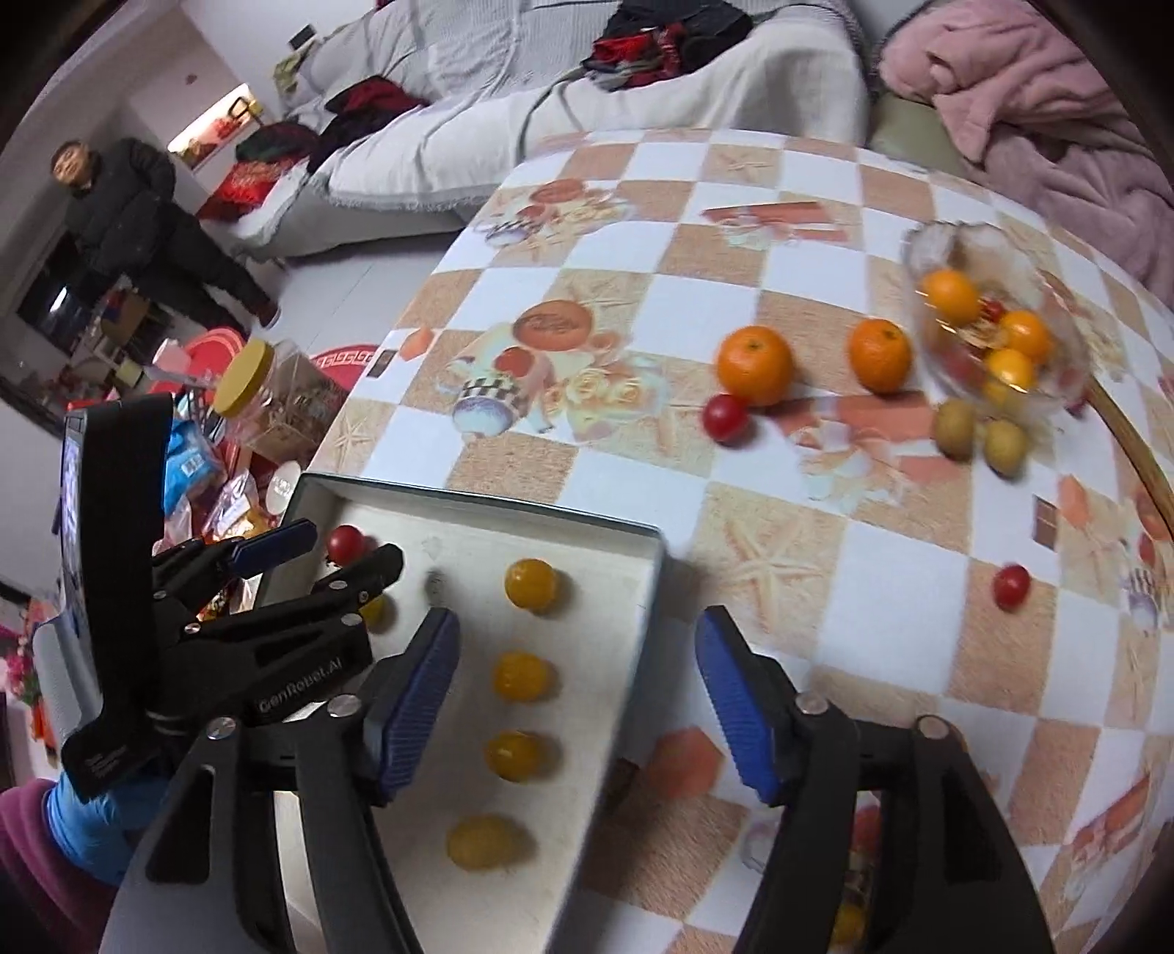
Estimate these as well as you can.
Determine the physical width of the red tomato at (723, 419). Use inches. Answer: 0.8 in
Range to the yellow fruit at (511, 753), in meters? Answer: 0.157 m
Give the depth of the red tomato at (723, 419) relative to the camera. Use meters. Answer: 0.189 m
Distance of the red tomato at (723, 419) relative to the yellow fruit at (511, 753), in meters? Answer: 0.166 m
